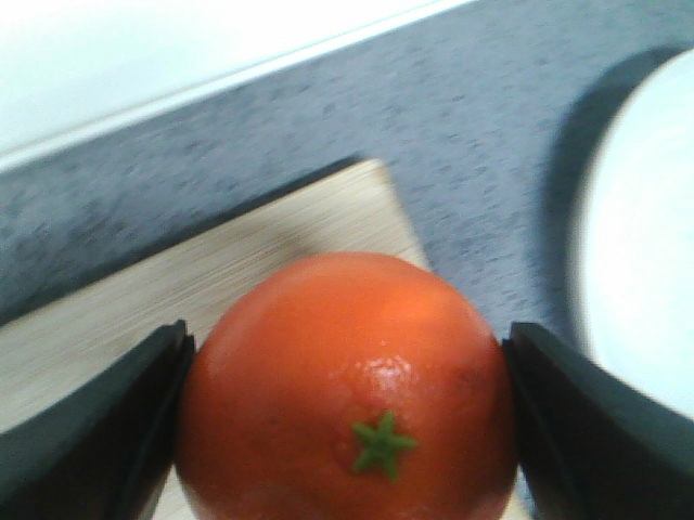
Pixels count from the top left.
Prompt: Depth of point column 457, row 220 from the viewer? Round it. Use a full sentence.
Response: Measured from the camera, point column 457, row 220 is 22 centimetres away.

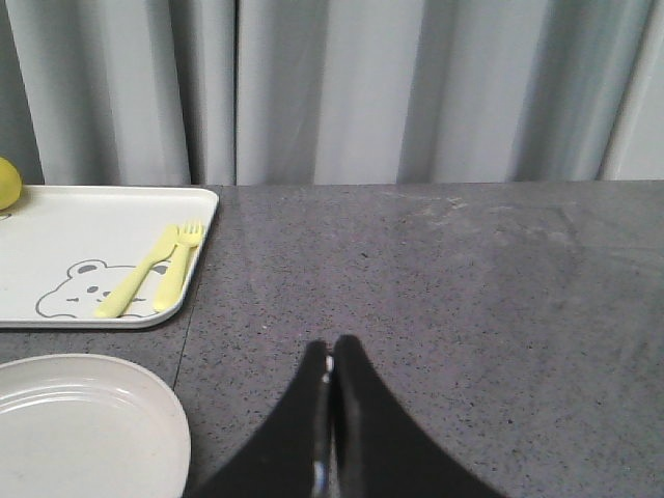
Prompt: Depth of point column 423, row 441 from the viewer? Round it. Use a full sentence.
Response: Measured from the camera, point column 423, row 441 is 7 centimetres away.

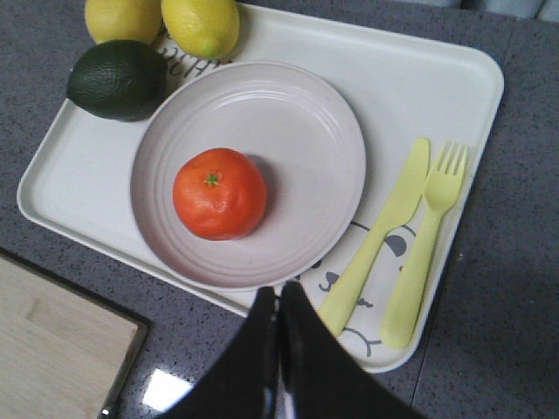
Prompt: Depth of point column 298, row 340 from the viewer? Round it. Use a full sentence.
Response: Measured from the camera, point column 298, row 340 is 8 centimetres away.

